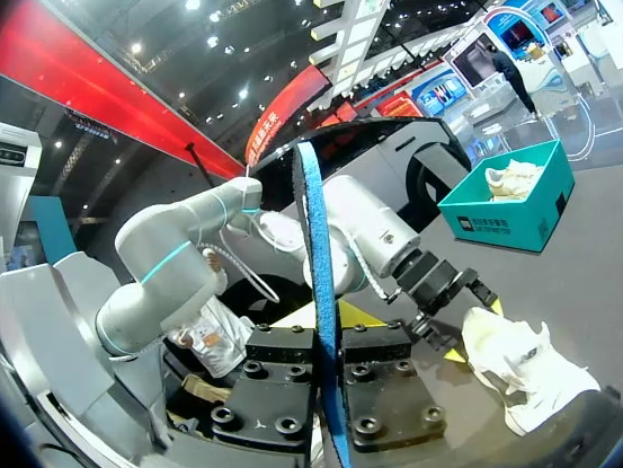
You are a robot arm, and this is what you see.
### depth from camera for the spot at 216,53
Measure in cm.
It's roughly 376.5 cm from the lens.

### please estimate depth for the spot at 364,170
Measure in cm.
It's about 258.8 cm away.

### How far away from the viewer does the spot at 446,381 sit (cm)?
Looks like 31.7 cm.

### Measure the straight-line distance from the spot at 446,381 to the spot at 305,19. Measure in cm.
Roughly 643.8 cm.

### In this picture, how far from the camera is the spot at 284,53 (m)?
Its depth is about 4.728 m.

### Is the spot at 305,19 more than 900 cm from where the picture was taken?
No

